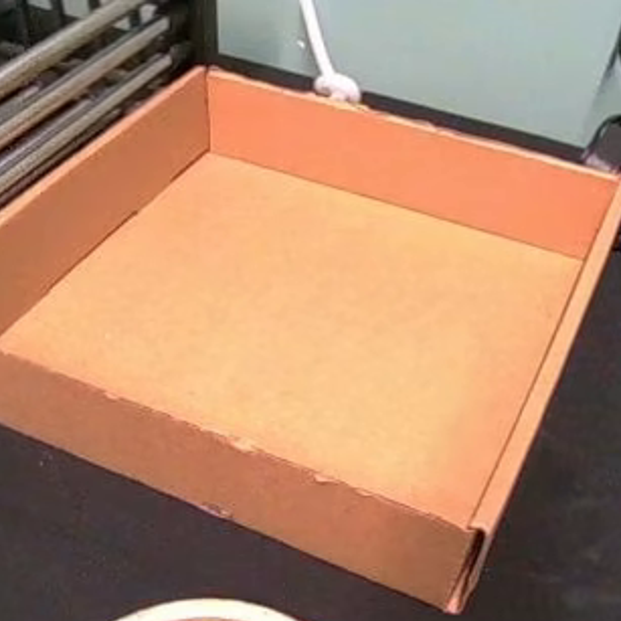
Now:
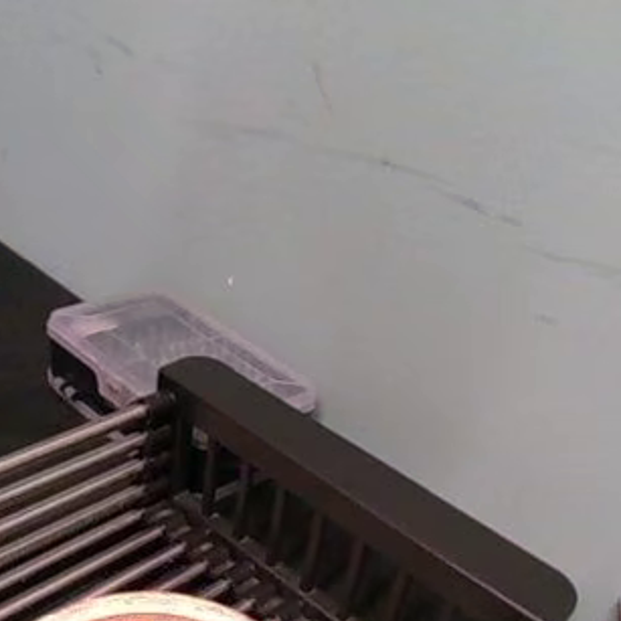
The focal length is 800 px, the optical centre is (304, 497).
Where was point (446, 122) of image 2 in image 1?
out of view
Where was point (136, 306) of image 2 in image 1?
out of view
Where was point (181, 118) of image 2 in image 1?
out of view
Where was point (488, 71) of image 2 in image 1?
out of view
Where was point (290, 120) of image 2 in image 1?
out of view
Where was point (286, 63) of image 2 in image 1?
out of view
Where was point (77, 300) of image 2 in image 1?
out of view
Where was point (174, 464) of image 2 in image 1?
out of view
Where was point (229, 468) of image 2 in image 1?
out of view
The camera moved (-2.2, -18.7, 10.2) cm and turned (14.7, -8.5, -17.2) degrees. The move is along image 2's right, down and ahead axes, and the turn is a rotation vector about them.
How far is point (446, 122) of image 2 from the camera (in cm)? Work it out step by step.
Match in image 1: out of view, so can't triangulate
Depth ≈ 35.4 cm
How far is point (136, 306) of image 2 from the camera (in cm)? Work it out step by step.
Match in image 1: out of view, so can't triangulate
Depth ≈ 52.2 cm
